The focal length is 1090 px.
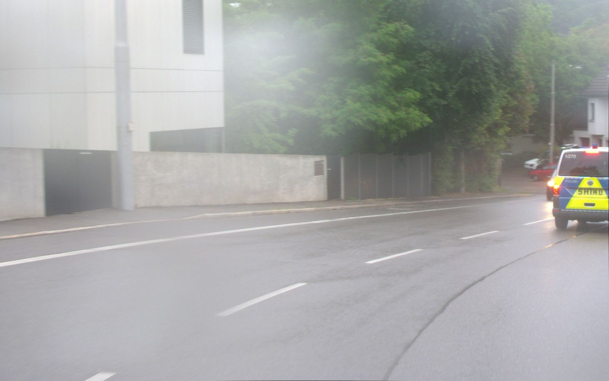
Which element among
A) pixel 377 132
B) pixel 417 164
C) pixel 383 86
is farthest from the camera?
pixel 417 164

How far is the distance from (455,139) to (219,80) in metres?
14.6

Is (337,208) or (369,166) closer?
(337,208)

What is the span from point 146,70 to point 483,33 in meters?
15.4

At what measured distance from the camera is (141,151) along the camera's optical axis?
24.6 m

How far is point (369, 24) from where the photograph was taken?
3798cm

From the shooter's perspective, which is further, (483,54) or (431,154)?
(431,154)

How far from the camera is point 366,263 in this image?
16.6 meters

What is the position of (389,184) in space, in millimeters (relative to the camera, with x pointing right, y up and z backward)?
(3301, 60, -41011)

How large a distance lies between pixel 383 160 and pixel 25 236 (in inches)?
909

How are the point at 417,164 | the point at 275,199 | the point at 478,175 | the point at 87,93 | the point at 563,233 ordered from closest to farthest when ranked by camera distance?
the point at 563,233, the point at 87,93, the point at 275,199, the point at 417,164, the point at 478,175

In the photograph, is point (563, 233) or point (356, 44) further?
point (356, 44)

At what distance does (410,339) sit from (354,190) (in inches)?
1085

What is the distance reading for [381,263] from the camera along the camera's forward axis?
55.0 ft

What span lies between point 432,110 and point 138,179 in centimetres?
1727

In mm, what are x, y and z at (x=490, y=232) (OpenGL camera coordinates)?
(4190, -1018, -24215)

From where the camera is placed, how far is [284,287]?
1357 cm

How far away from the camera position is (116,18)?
27.1m

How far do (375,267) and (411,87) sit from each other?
24.0 meters

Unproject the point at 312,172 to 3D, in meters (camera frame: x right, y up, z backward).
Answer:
(0.31, 0.44, -34.22)

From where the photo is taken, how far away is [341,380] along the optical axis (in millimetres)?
7975

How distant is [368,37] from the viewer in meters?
37.7

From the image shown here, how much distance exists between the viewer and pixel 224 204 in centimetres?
2901
